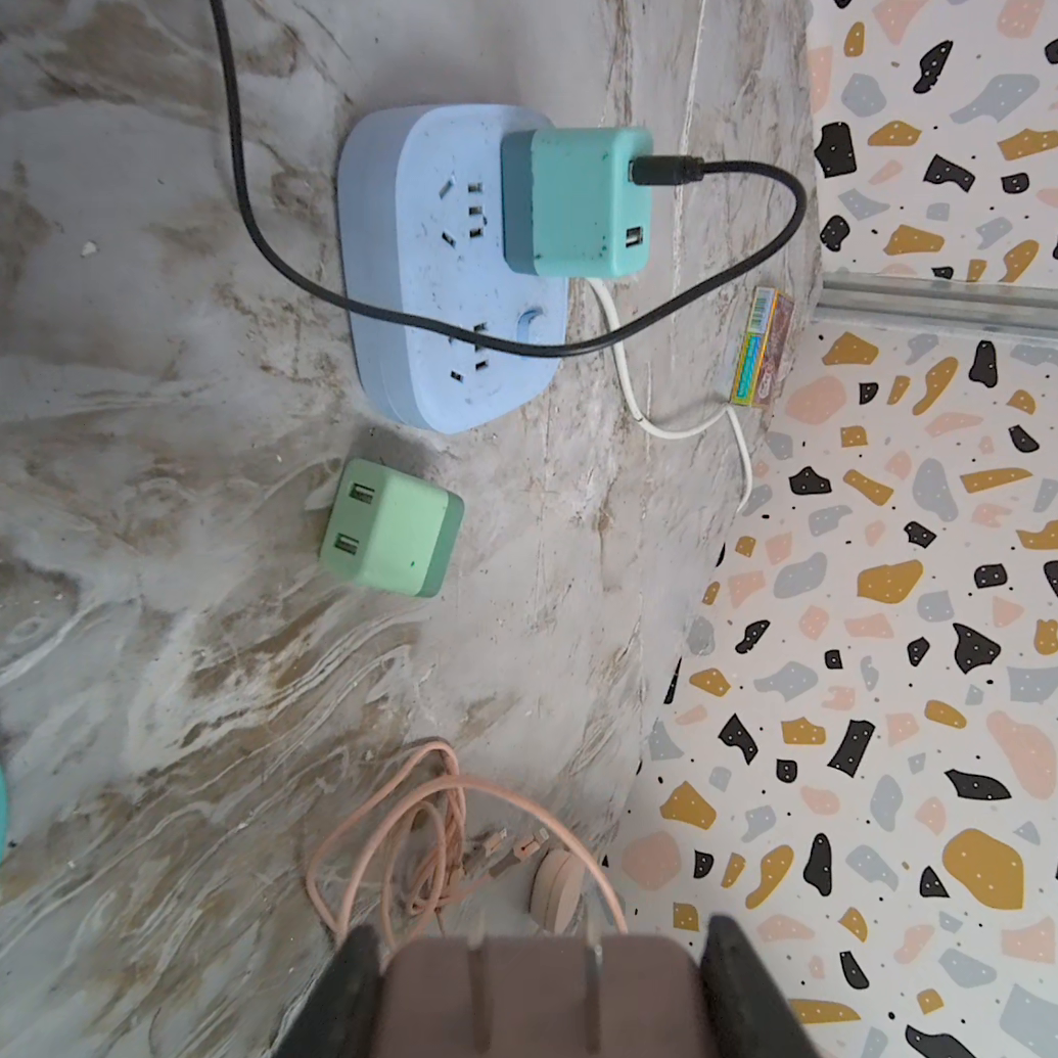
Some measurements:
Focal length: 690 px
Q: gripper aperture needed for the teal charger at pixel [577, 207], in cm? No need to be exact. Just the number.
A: 5
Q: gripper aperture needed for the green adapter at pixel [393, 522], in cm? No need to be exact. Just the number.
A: 5
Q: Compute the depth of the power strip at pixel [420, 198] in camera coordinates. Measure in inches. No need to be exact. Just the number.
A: 8
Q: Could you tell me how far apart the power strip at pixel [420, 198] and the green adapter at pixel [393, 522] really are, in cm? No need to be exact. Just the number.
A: 10
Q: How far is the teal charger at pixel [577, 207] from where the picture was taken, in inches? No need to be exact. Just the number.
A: 9
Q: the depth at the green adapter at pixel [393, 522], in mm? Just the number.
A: 244
